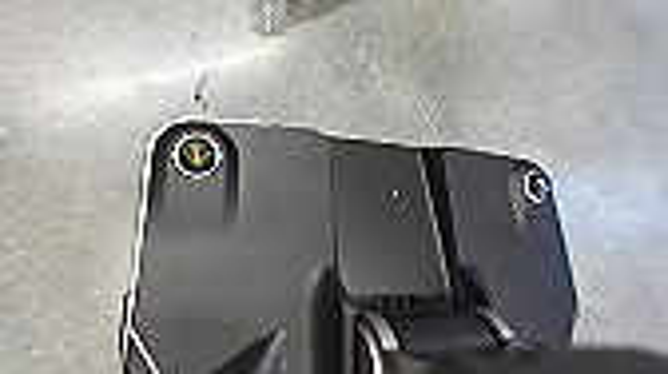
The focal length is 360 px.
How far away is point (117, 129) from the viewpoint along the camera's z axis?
68.6 cm

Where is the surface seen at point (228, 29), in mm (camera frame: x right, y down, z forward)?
(-231, -345, 792)

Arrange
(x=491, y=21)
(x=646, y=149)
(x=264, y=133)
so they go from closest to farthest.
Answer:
(x=264, y=133) < (x=491, y=21) < (x=646, y=149)

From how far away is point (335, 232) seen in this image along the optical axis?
19.13 inches

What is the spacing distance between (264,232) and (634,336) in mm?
1239

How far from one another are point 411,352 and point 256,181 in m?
0.263

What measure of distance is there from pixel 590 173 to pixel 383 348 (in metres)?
1.092

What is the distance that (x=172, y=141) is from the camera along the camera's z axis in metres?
0.424

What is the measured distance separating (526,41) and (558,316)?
88.5 cm

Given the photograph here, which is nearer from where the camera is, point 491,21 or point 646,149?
point 491,21

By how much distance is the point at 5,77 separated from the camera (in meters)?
0.642

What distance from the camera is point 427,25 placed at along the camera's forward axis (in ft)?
3.247

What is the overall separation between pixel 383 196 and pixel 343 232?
0.311ft

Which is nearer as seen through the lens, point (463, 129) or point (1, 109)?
point (1, 109)

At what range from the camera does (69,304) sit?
622 millimetres

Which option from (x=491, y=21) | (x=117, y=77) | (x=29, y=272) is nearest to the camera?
(x=29, y=272)

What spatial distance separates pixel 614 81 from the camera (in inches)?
48.70

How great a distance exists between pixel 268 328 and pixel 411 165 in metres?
0.343

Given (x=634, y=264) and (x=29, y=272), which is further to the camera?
(x=634, y=264)

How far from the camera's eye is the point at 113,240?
2.158 feet

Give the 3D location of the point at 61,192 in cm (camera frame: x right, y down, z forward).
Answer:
(-48.6, 1.0, 64.4)

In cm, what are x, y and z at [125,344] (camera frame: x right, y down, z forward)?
(-21.3, 16.1, 36.8)

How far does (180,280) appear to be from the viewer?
1.305ft
